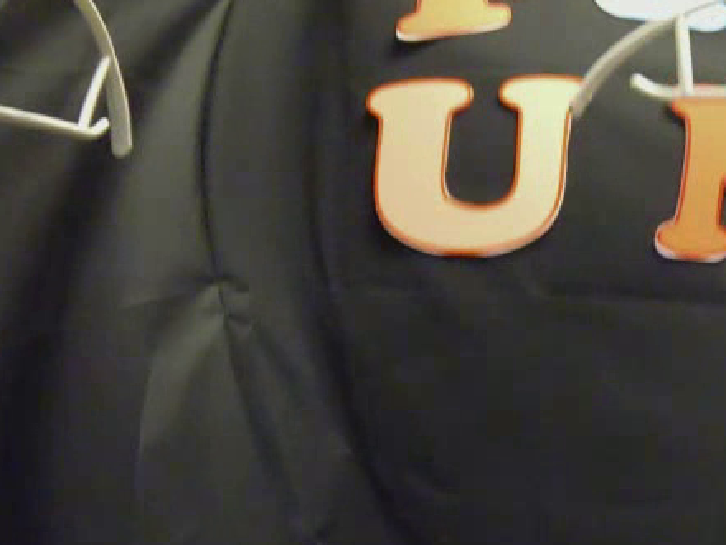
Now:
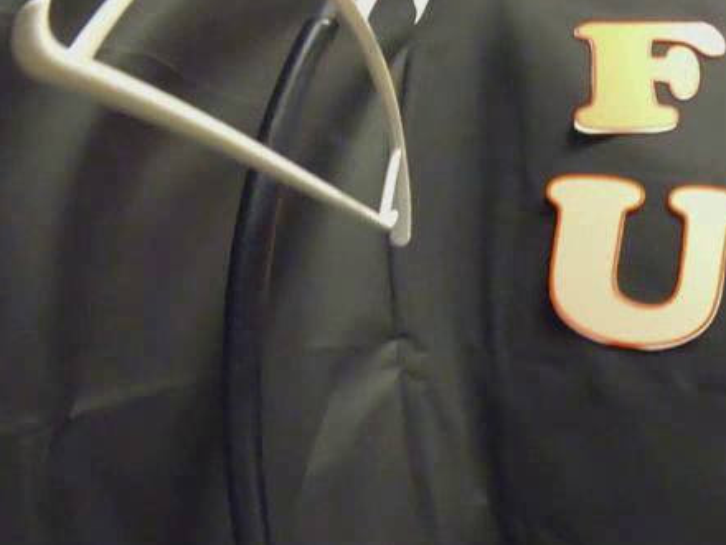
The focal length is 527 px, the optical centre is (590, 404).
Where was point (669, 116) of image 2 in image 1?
[501, 15]
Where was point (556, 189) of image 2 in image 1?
[377, 99]
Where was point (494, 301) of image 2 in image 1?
[322, 229]
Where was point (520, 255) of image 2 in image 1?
[346, 176]
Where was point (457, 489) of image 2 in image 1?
[310, 441]
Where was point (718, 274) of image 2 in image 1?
[559, 164]
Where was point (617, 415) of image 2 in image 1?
[465, 335]
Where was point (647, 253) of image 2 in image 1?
[479, 152]
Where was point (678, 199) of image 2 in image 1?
[510, 91]
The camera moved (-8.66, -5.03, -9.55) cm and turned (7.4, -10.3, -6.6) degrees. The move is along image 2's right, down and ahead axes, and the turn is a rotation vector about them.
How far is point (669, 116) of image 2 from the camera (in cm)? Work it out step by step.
Same point in image 1: (501, 15)
Lens distortion: too large to triangulate
Estimated depth ≈ 79.4 cm
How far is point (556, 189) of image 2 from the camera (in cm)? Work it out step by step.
Same point in image 1: (377, 99)
Lens distortion: too large to triangulate
Estimated depth ≈ 84.3 cm
